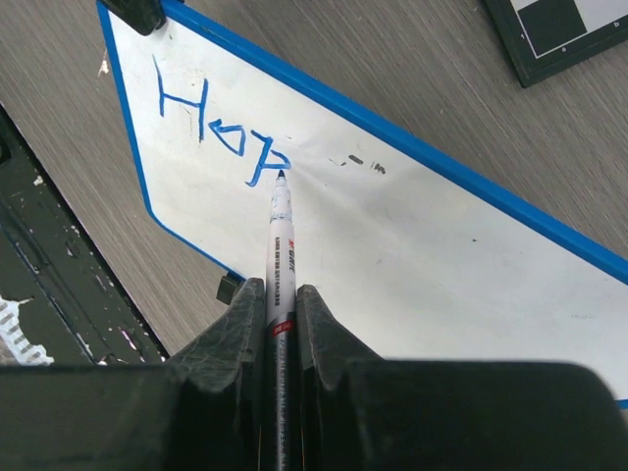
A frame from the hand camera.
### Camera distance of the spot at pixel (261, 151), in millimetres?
200

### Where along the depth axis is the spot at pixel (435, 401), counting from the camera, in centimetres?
3.3

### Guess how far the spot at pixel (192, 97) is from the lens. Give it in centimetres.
19.4

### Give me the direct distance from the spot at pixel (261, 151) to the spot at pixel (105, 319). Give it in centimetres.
26.6

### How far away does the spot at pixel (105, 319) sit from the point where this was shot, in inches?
14.7

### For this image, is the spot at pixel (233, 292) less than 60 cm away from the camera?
Yes

